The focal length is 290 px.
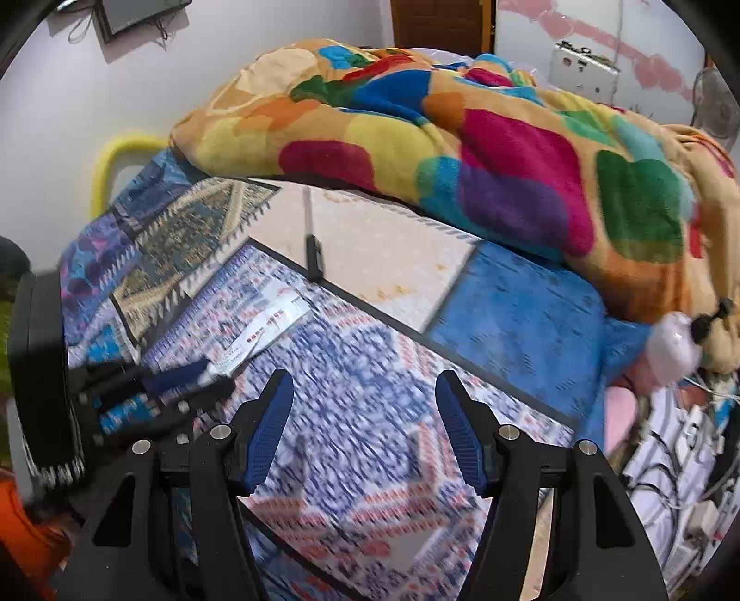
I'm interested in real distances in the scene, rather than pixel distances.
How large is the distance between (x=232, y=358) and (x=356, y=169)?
0.246 metres

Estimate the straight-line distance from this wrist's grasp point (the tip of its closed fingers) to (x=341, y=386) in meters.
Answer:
0.059

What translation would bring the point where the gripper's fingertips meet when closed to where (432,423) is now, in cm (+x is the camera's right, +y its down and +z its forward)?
(4.3, 3.7, 3.5)

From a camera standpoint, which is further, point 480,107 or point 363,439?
point 480,107

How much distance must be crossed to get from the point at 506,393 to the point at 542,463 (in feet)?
0.375

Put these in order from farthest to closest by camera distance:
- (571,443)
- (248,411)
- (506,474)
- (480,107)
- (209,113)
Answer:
(209,113)
(480,107)
(571,443)
(248,411)
(506,474)

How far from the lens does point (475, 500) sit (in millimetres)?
134

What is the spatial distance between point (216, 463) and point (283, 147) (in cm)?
37.4

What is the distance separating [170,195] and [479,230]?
17.94 inches

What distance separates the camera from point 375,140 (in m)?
0.292

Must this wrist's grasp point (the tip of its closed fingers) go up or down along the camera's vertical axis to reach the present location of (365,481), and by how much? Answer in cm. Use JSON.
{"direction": "down", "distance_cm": 7.0}

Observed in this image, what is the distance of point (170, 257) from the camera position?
0.279m

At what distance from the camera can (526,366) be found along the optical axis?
0.172 metres

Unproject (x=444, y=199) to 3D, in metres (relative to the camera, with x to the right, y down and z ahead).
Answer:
(0.087, -0.112, 0.276)

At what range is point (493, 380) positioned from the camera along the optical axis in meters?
0.172

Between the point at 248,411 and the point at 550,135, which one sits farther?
the point at 550,135

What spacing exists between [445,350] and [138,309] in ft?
1.028

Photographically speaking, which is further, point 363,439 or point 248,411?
point 363,439

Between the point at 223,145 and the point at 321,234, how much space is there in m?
0.300

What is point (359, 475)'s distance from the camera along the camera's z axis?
0.153 metres

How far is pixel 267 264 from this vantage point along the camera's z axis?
0.810 feet

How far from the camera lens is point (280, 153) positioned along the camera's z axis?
13.08 inches

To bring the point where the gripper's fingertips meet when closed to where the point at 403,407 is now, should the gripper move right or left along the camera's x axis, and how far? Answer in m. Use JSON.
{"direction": "right", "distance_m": 0.026}

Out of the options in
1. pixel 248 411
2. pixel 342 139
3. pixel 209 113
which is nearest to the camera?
pixel 248 411

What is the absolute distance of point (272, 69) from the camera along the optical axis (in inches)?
16.58

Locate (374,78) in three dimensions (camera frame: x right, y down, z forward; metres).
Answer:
(0.021, -0.375, 0.359)

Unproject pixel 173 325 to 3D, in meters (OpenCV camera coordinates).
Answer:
(-0.178, 0.018, 0.227)
